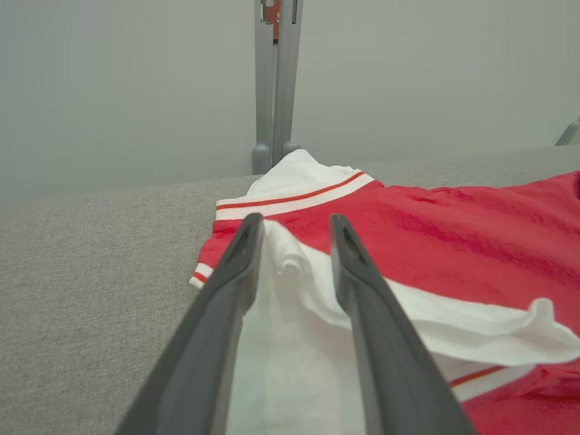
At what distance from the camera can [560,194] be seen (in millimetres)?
300

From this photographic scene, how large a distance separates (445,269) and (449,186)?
0.459ft

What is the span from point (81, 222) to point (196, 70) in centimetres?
35.1

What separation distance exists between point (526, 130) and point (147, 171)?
1.016 meters

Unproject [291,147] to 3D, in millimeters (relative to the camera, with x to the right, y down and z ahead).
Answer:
(4, -154, 642)

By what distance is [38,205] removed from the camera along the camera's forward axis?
0.269 metres

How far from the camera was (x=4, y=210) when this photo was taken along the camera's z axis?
0.856 feet

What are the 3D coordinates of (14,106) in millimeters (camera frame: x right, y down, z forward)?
(-438, -176, 439)

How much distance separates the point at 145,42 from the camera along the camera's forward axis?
440 mm

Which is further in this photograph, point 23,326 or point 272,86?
point 272,86

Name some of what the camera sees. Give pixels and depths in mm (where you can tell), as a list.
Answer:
- shirt [470, 241]: 244 mm
- grey metal post [286, 84]: 553 mm
- white sleeve [284, 338]

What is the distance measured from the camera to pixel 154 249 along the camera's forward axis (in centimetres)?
22.9

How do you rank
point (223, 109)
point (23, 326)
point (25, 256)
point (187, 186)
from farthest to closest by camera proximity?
point (223, 109) → point (187, 186) → point (25, 256) → point (23, 326)

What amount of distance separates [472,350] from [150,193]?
294 millimetres

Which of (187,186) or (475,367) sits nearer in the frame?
(475,367)

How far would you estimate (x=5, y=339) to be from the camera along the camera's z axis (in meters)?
0.168

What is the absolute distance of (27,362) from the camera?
160 mm

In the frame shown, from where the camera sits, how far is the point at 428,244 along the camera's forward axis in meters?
0.246
